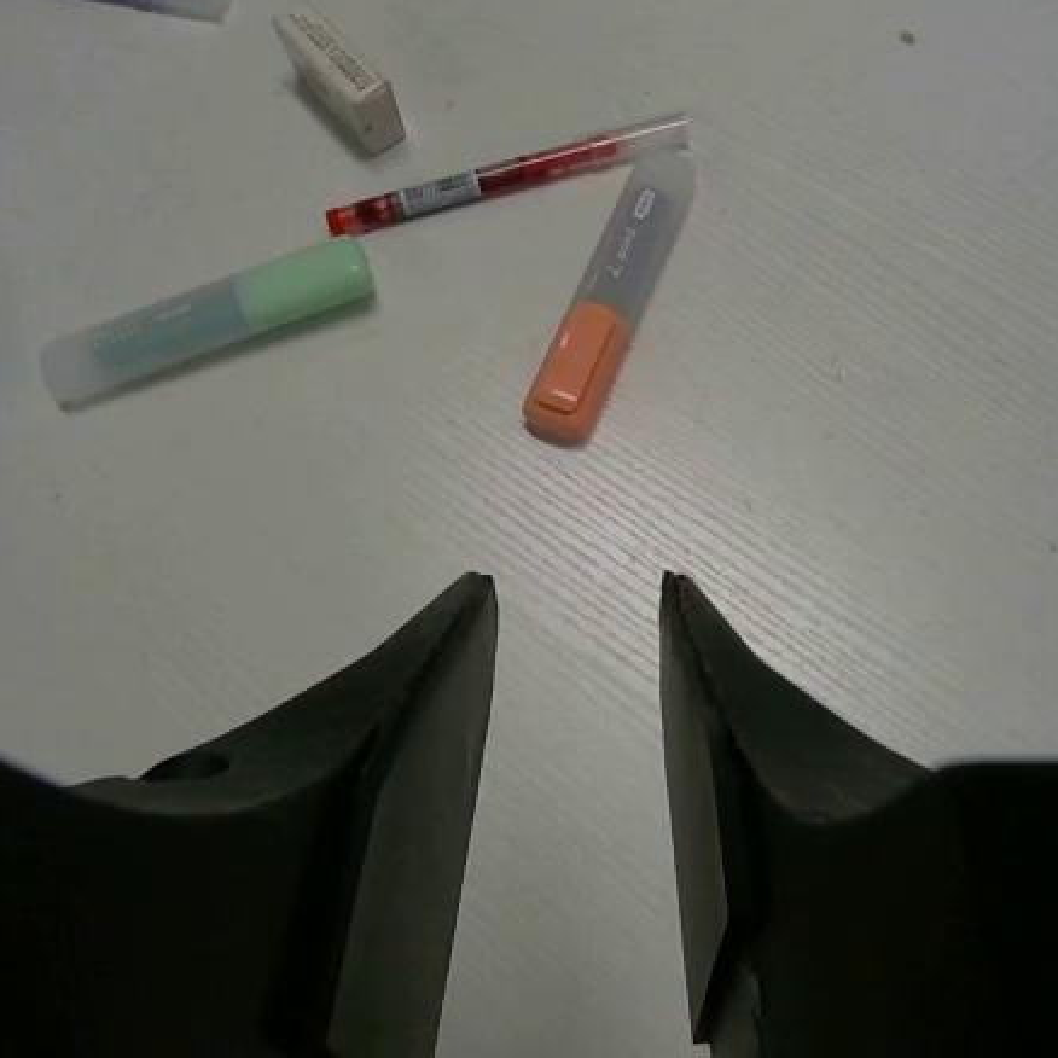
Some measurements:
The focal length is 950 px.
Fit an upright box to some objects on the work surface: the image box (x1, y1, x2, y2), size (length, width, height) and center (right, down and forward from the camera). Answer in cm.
1. orange highlighter: [524, 152, 696, 444], [12.0, 2.5, 1.7], [3.1, -8.4, 33.1] cm
2. green highlighter: [41, 237, 374, 406], [11.9, 2.4, 1.7], [-11.3, -7.2, 34.3] cm
3. white eraser: [273, 5, 406, 155], [5.5, 2.0, 3.0], [-7.3, -16.9, 36.2] cm

